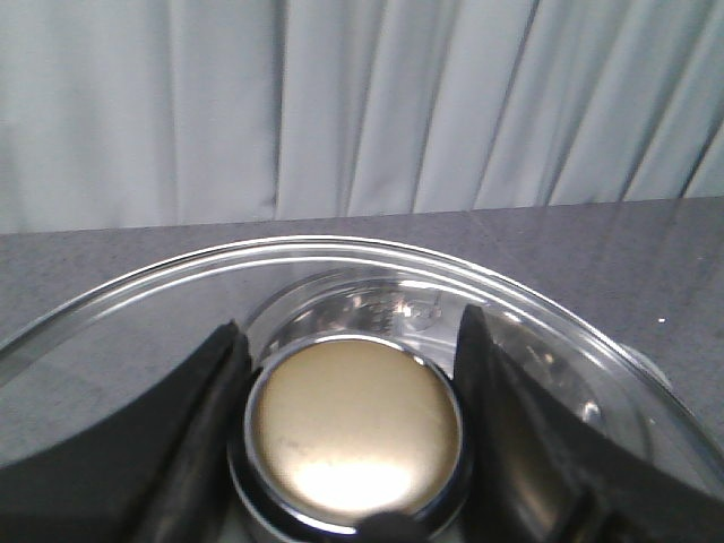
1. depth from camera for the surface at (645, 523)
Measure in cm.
Estimated at 6.1 cm.
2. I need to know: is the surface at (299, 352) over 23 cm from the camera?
no
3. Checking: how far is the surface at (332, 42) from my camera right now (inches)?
Somewhere near 23.8 in.
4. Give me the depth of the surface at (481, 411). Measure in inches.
About 4.0 in.
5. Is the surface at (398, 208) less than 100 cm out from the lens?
yes
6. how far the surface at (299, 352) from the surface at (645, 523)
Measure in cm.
I get 6.5 cm.
